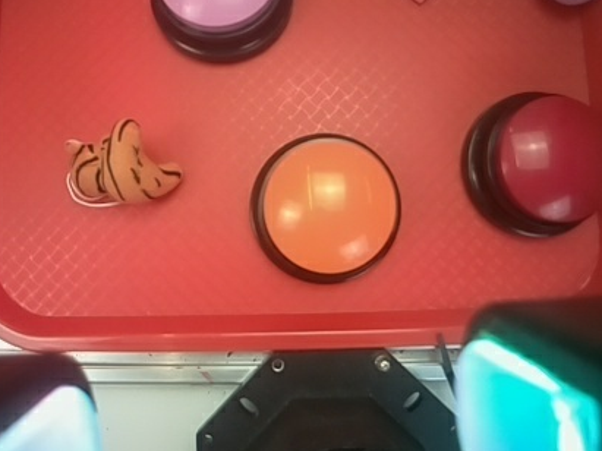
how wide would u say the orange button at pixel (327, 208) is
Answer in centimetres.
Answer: 8.2 cm
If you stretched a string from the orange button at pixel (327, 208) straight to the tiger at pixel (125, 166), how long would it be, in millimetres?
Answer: 108 mm
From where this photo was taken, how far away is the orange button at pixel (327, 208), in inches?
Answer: 10.2 in
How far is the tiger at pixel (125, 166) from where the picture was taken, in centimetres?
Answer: 24.9 cm
